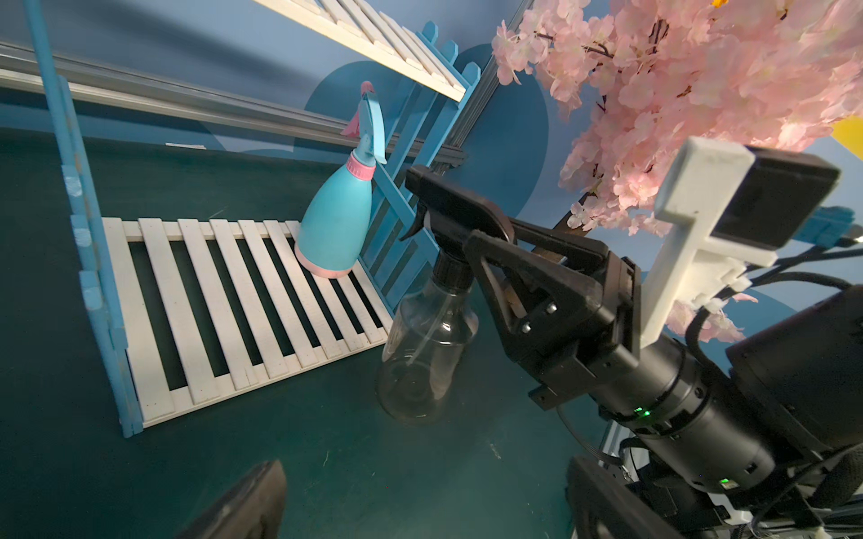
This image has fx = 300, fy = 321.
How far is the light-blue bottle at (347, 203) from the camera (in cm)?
34.8
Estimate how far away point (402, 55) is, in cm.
24.6
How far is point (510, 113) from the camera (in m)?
0.669
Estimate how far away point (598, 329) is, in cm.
16.0
